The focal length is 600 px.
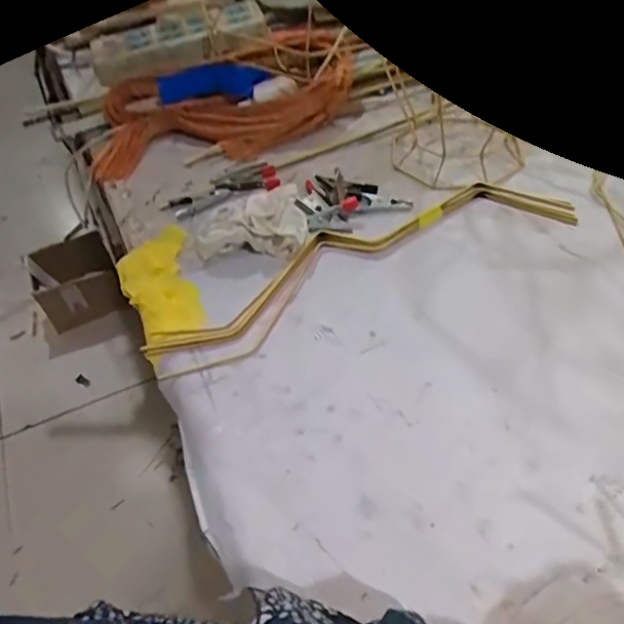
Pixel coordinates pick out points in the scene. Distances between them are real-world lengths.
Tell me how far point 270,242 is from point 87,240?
1.314 m

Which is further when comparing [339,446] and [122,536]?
[122,536]

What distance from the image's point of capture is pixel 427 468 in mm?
406

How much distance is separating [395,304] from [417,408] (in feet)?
0.366

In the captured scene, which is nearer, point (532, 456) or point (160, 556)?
point (532, 456)

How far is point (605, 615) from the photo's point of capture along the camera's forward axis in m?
0.337

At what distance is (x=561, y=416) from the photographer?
43.0cm

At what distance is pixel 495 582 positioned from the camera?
0.353 m

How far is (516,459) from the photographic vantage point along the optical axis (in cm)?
40.9

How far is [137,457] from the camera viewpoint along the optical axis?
4.396ft

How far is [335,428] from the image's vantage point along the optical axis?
0.437 m

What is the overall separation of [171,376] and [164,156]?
12.95 inches

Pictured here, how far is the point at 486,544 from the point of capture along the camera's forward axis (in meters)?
0.370

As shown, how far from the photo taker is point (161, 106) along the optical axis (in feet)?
2.404

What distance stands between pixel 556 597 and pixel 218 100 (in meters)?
0.644

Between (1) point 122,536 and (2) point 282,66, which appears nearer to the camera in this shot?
(2) point 282,66

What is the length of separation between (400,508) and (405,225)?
297mm

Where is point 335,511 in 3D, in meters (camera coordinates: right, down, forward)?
(0.015, 0.132, 0.393)

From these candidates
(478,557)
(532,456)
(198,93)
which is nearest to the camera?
(478,557)

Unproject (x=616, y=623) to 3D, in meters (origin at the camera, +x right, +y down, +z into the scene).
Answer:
(0.170, 0.174, 0.334)

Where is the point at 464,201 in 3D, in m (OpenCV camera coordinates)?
(0.155, -0.112, 0.606)

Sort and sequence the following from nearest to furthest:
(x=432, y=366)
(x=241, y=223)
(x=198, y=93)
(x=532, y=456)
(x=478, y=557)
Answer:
(x=478, y=557) < (x=532, y=456) < (x=432, y=366) < (x=241, y=223) < (x=198, y=93)

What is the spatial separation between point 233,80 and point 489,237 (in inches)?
15.24
